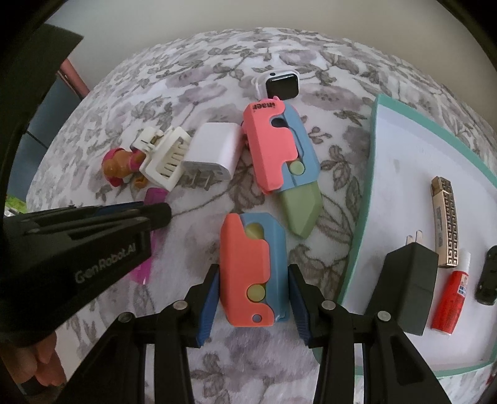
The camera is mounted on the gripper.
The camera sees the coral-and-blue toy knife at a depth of 4 in.
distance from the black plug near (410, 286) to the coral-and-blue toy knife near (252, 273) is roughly 4 in
